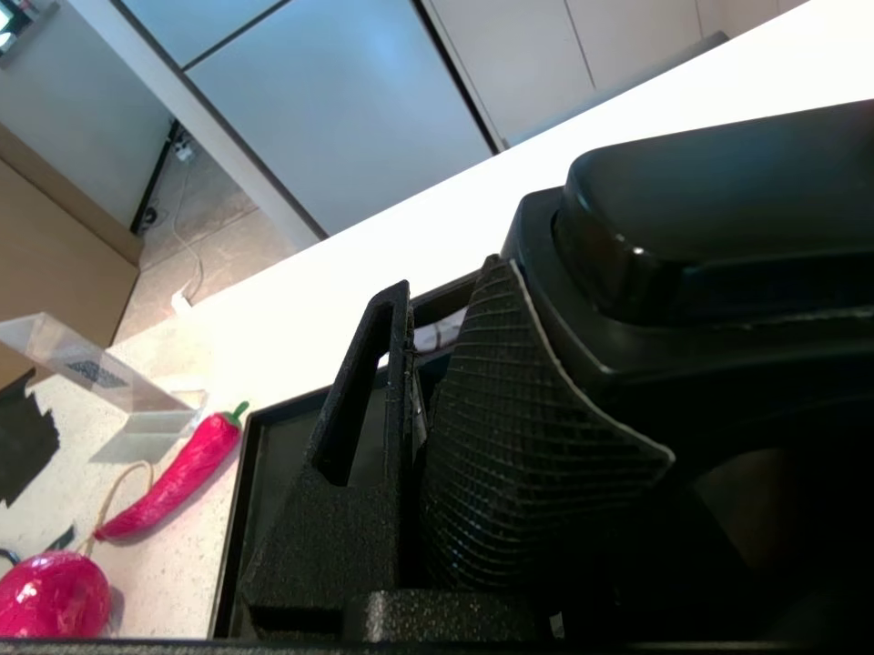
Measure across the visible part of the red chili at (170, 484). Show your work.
Real span ≈ 15.5 cm
Opposite edges: (118, 539), (246, 407)
Apparent span = √((246 - 118)² + (539 - 407)²) = 184 px
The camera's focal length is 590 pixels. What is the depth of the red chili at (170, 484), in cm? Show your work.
Distance from the camera = focal length · real span / apparent span = 590 · 15.5 / 184 = 49.7 cm
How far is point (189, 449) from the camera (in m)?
0.47
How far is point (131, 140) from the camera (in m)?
3.70
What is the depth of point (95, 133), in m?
3.43
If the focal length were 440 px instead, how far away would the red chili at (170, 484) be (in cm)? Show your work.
Distance from the camera = focal length · real span / apparent span = 440 · 15.5 / 184 = 37.1 cm
